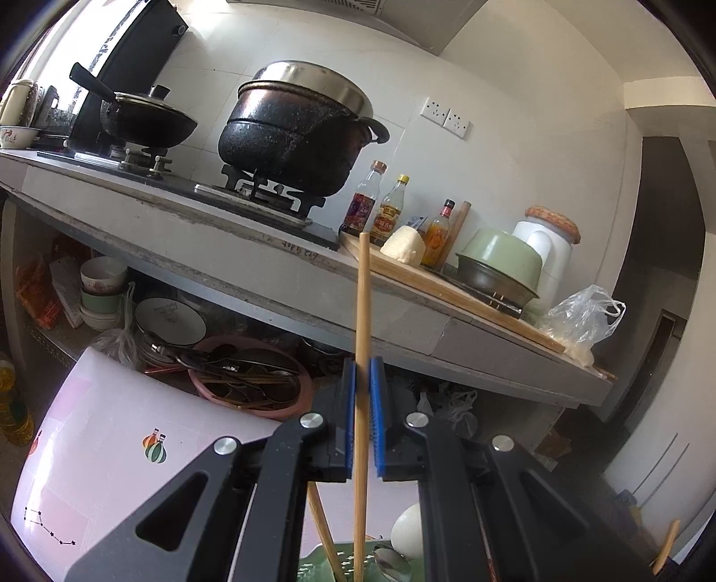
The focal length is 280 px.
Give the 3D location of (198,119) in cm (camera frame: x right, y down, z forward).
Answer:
(-53.3, -60.6, 65.2)

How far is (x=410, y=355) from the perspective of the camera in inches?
13.08

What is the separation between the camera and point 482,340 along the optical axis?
0.34m

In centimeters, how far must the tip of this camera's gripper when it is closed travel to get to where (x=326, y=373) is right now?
62.0

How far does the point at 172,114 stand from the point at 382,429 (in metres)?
0.68

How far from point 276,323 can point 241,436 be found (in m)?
0.18

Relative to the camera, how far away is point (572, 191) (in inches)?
33.95

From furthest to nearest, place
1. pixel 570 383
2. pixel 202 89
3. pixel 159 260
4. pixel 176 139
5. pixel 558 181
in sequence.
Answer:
1. pixel 558 181
2. pixel 202 89
3. pixel 176 139
4. pixel 570 383
5. pixel 159 260

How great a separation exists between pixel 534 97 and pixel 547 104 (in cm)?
7.7

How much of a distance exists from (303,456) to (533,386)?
1.516ft

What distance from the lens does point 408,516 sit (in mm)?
168

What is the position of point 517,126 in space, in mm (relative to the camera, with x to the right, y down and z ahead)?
(605, -669, 762)

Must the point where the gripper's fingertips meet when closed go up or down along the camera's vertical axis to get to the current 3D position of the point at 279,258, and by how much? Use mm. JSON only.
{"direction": "up", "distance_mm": 80}

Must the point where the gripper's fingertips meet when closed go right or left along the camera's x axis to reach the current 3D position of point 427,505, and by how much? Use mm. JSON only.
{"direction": "right", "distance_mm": 17}

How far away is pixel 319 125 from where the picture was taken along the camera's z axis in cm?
36.3

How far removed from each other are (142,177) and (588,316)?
0.85m

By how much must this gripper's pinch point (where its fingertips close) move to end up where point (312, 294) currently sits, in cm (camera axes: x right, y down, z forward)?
(-4.9, -4.2, 16.3)

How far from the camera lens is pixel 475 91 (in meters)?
0.71

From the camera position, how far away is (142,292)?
56.6 cm

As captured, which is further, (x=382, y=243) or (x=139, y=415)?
(x=382, y=243)

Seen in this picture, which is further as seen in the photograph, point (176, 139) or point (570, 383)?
point (176, 139)

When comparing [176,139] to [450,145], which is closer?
[176,139]

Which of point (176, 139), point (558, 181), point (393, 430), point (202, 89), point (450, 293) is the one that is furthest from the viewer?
point (558, 181)

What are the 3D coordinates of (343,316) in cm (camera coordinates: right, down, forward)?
(-1.7, 1.6, 30.4)

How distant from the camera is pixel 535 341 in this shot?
0.40 meters

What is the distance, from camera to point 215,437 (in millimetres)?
322

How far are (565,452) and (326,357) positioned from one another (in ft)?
3.72
